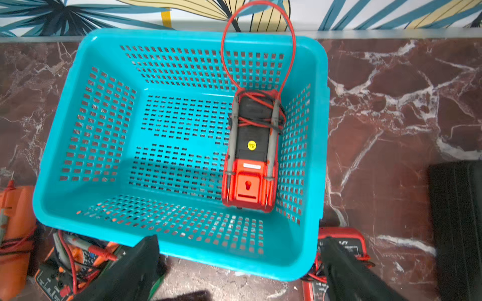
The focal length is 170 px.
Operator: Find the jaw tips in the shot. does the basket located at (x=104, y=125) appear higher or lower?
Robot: Higher.
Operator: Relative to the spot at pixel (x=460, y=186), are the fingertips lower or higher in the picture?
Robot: Lower.
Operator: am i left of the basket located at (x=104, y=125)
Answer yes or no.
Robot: No.
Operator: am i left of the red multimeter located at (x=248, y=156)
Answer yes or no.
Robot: Yes.
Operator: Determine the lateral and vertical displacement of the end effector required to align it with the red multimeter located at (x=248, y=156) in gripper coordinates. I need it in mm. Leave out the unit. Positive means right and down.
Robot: 16, 33
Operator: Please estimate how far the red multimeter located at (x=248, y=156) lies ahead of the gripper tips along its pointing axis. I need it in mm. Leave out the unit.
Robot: 155
